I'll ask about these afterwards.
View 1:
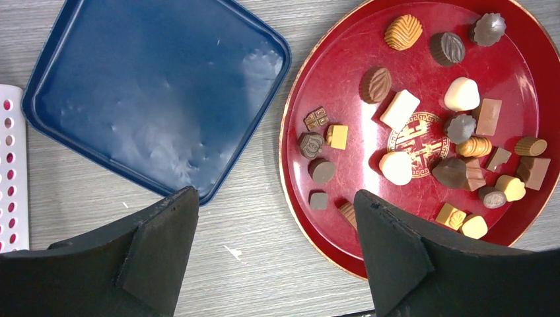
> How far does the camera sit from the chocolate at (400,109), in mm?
274
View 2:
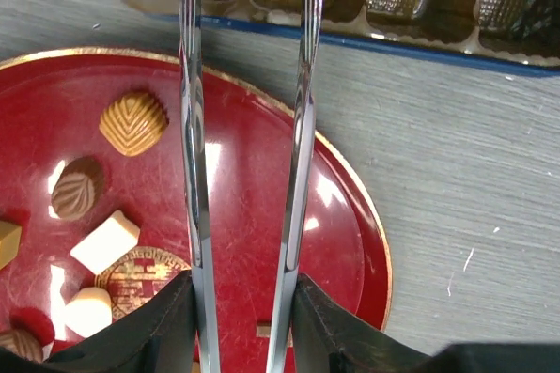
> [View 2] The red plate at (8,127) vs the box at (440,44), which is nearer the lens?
box
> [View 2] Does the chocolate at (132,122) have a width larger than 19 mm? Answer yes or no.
Yes.
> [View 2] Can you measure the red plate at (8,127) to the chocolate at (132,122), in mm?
74
